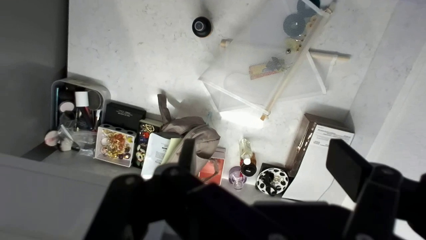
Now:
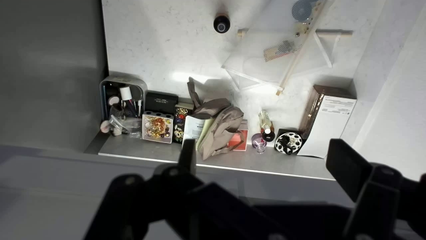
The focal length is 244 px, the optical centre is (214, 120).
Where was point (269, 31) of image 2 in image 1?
[257, 45]
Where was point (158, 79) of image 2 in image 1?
[125, 88]
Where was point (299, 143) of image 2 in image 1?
[284, 183]
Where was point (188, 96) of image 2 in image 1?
[158, 112]
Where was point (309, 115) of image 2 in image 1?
[298, 148]
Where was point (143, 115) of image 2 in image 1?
[100, 128]
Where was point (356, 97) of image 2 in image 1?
[353, 131]
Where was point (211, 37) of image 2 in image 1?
[191, 45]
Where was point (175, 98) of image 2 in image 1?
[142, 112]
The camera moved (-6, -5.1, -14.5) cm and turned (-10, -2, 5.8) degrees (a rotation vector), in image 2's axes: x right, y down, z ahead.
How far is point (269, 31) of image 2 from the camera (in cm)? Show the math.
Same point in image 1: (257, 45)
Lens distortion: small
With the camera's turn undone = (257, 45) rotated by (10, 2, -5.8) degrees = (259, -10)
Disparity in y = -10 - 31 = -41 px
Pixels from centre = -10 - 120 = -130 px
Depth = (focal length * move down - pixels from centre * move ahead) / disparity = (244 * (-5.1) - (-130) * (-14.5)) / (-41) = (-1244.4 - 1885) / (-41) = -3129.4 / (-41) = 76.3 cm
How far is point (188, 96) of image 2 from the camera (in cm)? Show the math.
Same point in image 1: (158, 112)
Lens distortion: small
With the camera's turn undone = (158, 112) rotated by (10, 2, -5.8) degrees = (163, 74)
Disparity in x = 163 - 188 = -25 px
Pixels from centre = 163 - 214 = -51 px
Depth = (focal length * move right - pixels from centre * move ahead) / disparity = (244 * (-6) - (-51) * (-14.5)) / (-25) = (-1464 - 739.5) / (-25) = -2203.5 / (-25) = 88.1 cm
